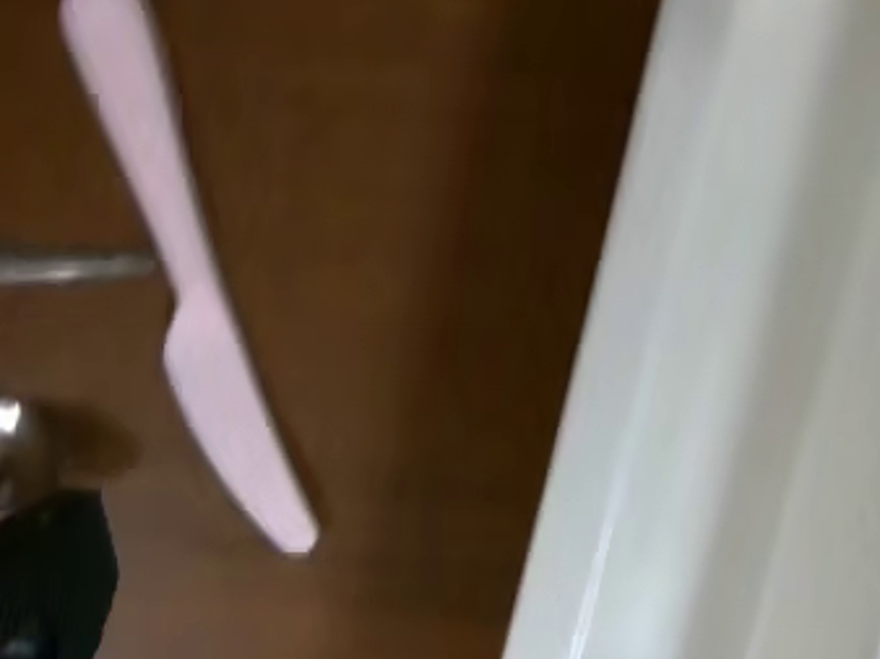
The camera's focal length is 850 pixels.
(1) How far am I from the pale plastic knife at (191, 373), measured at the fingertips?
Solution: Something like 0.180 m.
